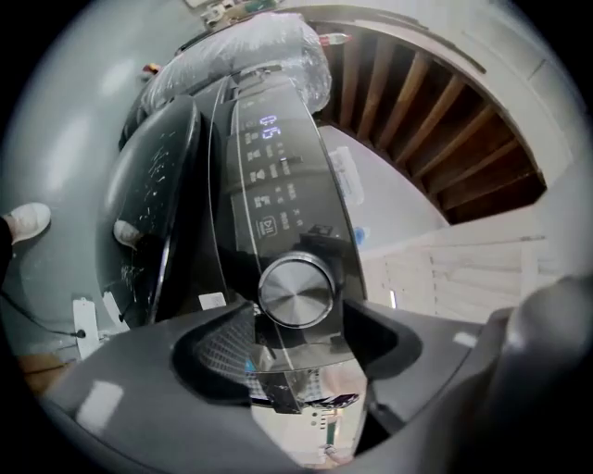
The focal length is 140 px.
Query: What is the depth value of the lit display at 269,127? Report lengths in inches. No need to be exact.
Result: About 6 inches.
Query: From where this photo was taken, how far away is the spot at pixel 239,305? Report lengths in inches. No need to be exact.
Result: The spot at pixel 239,305 sits about 3 inches away.
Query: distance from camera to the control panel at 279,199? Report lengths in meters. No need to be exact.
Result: Roughly 0.13 meters.
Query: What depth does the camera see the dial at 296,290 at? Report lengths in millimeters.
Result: It's 109 millimeters away.
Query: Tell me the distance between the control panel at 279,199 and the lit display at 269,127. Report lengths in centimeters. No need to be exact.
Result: About 10 centimeters, straight-line.
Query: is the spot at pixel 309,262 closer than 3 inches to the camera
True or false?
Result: false
